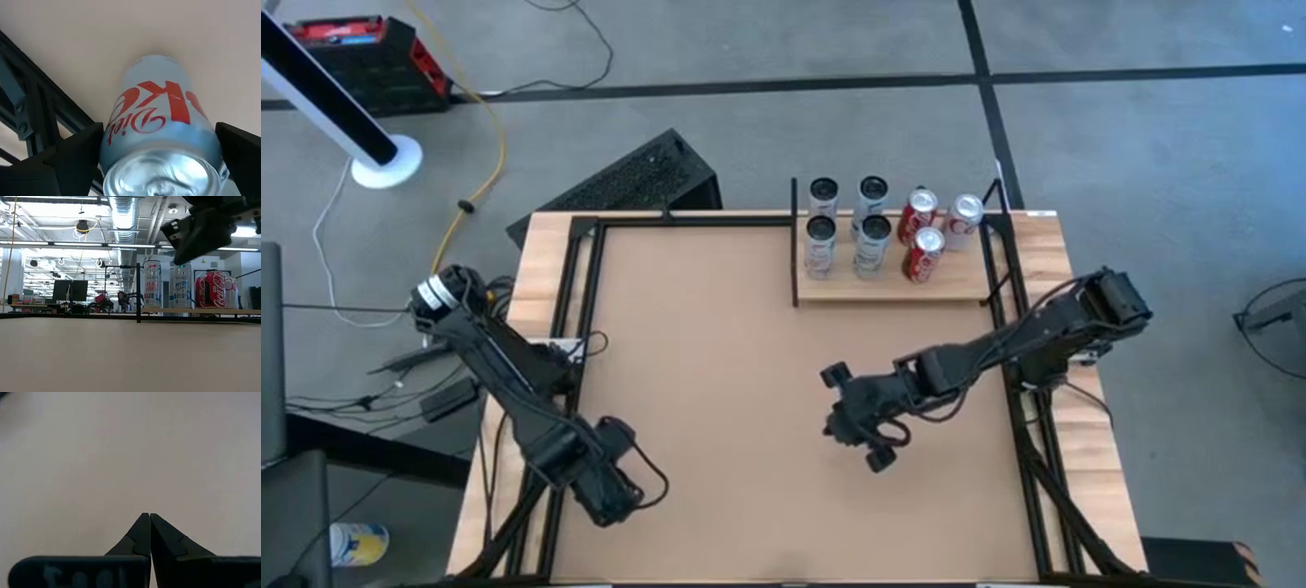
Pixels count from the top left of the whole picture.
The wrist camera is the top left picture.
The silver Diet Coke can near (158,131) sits 4cm from the gripper's fingertips.
